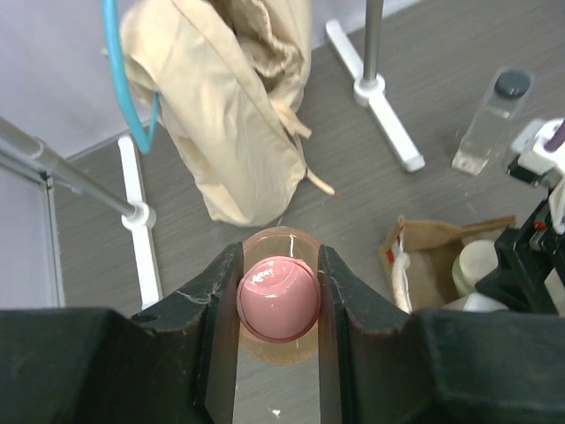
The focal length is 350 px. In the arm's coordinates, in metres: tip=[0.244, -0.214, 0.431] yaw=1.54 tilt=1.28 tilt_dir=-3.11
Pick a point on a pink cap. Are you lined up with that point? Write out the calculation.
Pink cap: at (279, 296)
Where the gripper would land if lowered vertically: (277, 252)
Error right in the image ≈ 0.007 m
Error up in the image ≈ -0.024 m
Image right, in the arm's axes = (cos(yaw), sin(yaw)) = (cos(1.54), sin(1.54)) = (0.031, 1.000)
Image up, in the arm's axes = (-sin(yaw), cos(yaw)) = (-1.000, 0.031)
Move = error right × image right + error up × image up = 0.007 × (0.031, 1.000) + (-0.024) × (-1.000, 0.031) = (0.024, 0.006) m
New position = tip + move = (0.244, -0.214) + (0.024, 0.006) = (0.268, -0.208) m
Distance to move = √(0.024² + 0.006²) = 0.025 m
Lined up (within 0.02 m)? 0.025 ≥ 0.02, so no
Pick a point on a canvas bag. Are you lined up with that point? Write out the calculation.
Canvas bag: at (230, 88)
Where the gripper would land if lowered vertically: (277, 252)
Error right in the image ≈ -0.072 m
Error up in the image ≈ 0.196 m
Image right, in the arm's axes = (cos(yaw), sin(yaw)) = (cos(1.54), sin(1.54)) = (0.031, 1.000)
Image up, in the arm's axes = (-sin(yaw), cos(yaw)) = (-1.000, 0.031)
Move = error right × image right + error up × image up = -0.072 × (0.031, 1.000) + 0.196 × (-1.000, 0.031) = (-0.198, -0.066) m
New position = tip + move = (0.244, -0.214) + (-0.198, -0.066) = (0.046, -0.280) m
Distance to move = √((-0.198)² + (-0.066)²) = 0.209 m
Lined up (within 0.02 m)? 0.209 ≥ 0.02, so no
